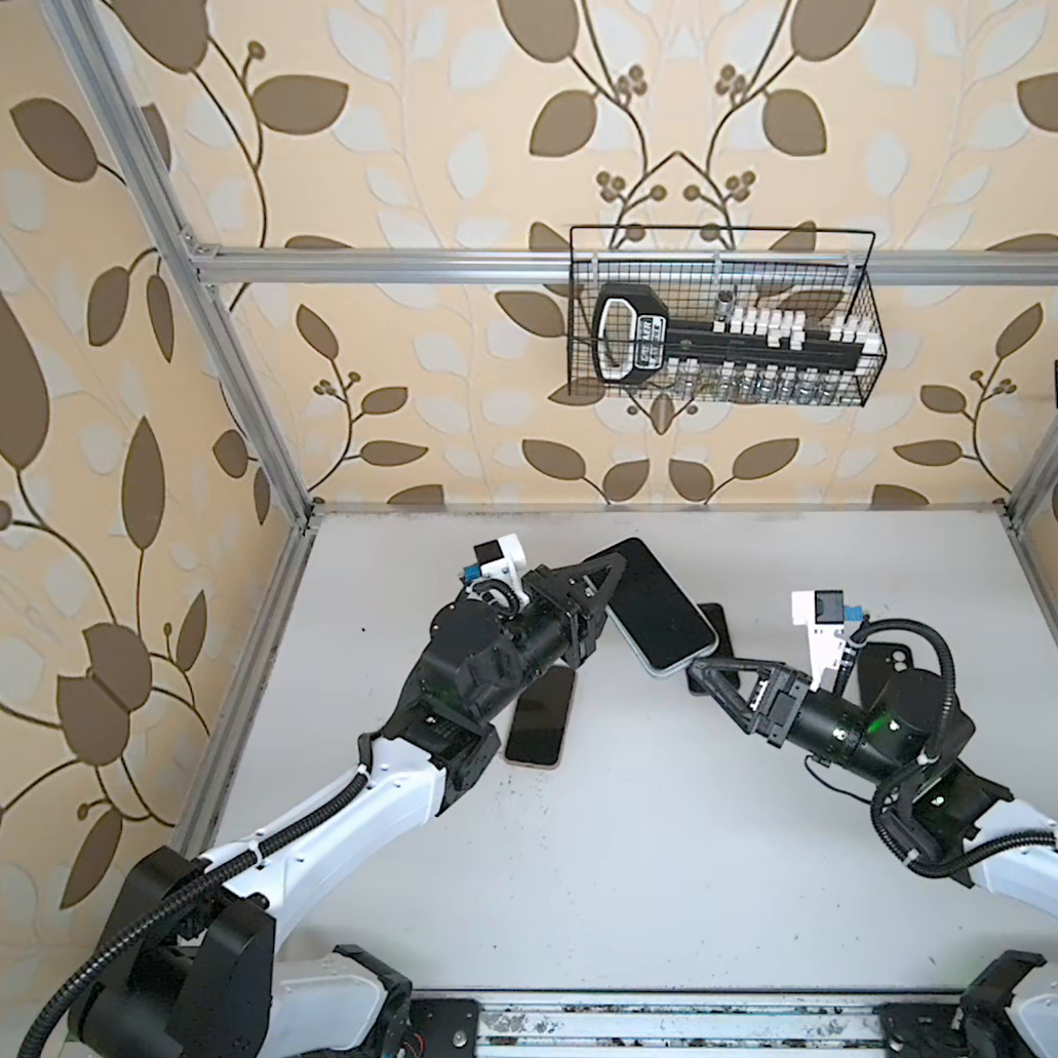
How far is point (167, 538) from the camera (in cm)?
90.4
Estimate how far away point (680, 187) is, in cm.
87.3
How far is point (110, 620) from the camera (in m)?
0.82
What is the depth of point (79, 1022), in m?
0.43
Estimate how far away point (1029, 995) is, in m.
0.63
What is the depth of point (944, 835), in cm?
58.4
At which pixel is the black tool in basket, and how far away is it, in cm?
(635, 341), 85.2 cm
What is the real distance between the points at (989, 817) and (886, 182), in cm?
70.5
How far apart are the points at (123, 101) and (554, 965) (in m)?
1.02
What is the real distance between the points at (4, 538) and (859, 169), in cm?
95.2
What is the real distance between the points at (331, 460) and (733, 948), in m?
0.91
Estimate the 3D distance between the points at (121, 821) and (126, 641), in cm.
20.0
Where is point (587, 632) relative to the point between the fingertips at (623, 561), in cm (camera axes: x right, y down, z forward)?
-3.4, 6.7, -4.7
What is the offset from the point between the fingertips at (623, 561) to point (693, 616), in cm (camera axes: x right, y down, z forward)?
6.5, 5.2, -3.5
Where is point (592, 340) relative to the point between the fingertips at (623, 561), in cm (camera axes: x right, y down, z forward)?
-3.3, -25.5, 10.8
